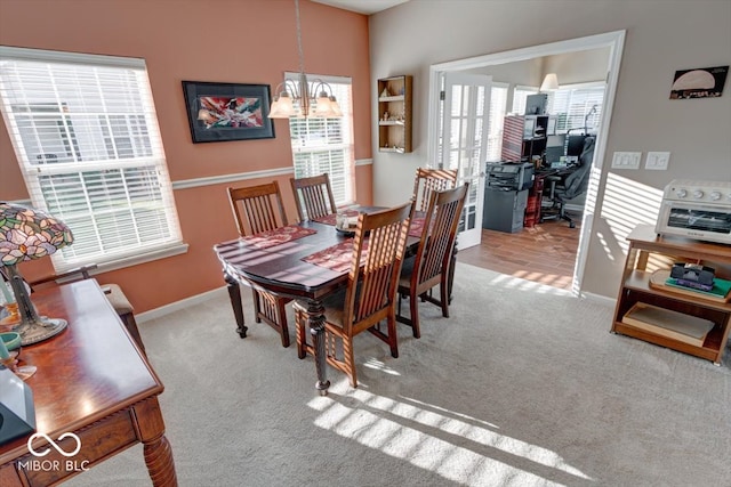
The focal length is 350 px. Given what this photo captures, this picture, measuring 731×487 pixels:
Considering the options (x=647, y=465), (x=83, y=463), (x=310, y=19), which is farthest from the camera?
(x=310, y=19)

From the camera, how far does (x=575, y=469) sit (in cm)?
155

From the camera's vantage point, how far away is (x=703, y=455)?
159 cm

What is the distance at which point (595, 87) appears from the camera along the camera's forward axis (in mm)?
5621

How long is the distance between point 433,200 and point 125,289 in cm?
252

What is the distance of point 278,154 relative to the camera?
352cm

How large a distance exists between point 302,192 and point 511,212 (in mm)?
3134

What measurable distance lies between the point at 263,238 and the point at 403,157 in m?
2.28

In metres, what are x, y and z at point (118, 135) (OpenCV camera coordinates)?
(-1.84, -0.81, 2.60)

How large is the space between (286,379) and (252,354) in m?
0.40

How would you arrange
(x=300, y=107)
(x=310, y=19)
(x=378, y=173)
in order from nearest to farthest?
(x=300, y=107), (x=310, y=19), (x=378, y=173)

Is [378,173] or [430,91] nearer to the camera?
[430,91]

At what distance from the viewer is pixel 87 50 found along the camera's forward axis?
92.4 inches

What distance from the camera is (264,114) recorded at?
10.9 ft

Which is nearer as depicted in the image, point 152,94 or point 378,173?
point 152,94

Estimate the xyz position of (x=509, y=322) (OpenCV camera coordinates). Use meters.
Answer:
(1.12, 0.61, 2.70)

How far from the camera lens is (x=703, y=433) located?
1.70 m

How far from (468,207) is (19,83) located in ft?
12.9

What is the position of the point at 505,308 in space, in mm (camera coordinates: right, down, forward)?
(1163, 541, 2898)

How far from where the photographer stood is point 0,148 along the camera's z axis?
216 centimetres

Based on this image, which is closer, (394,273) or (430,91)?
(394,273)

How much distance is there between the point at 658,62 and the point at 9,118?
4207mm

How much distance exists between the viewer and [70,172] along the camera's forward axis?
243 cm
